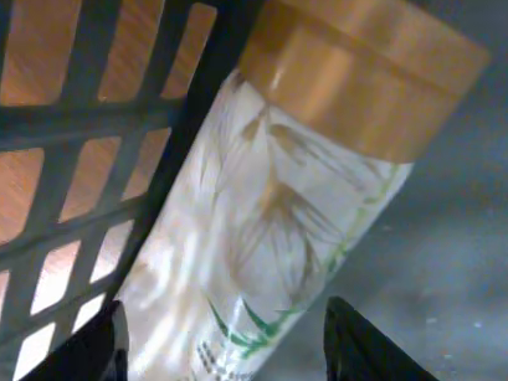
The axial distance from the jaws to the gold cap @ <353, 61> is 0.7 cm.
To point right at the gold cap @ <353, 61>, I need to shift 2.4 cm right and 5.9 cm up.
